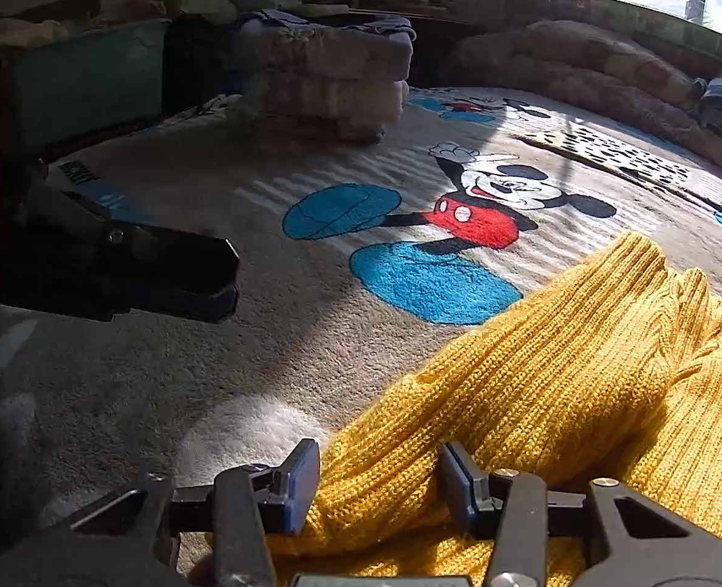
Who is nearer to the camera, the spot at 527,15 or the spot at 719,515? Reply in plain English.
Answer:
That's the spot at 719,515.
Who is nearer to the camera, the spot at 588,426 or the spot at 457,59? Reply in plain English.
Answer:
That's the spot at 588,426.
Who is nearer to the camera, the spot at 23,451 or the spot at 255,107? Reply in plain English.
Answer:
That's the spot at 23,451.
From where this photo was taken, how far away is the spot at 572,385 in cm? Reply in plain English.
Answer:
Roughly 16.3 cm.
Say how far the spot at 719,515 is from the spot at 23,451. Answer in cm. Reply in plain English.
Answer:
roughly 30.1 cm
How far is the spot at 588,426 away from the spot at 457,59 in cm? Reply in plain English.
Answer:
About 155.8 cm, straight-line.
